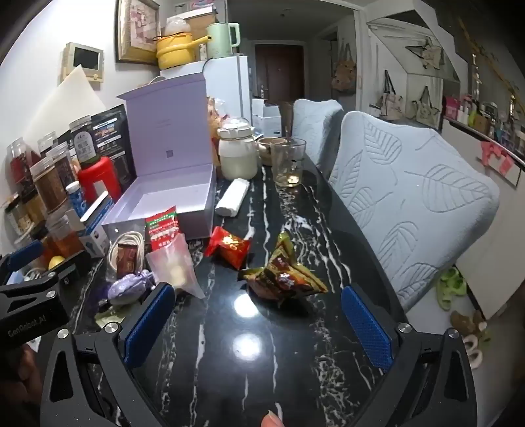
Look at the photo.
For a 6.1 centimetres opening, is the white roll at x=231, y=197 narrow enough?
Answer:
yep
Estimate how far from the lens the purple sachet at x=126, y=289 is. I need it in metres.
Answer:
approx. 0.207 metres
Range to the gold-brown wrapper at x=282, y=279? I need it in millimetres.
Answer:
approx. 209 millimetres
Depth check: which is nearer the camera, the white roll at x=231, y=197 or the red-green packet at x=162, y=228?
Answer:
the red-green packet
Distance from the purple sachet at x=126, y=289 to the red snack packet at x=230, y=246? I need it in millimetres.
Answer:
approx. 160 millimetres
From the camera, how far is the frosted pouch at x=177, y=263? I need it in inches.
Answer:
approx. 10.0 inches
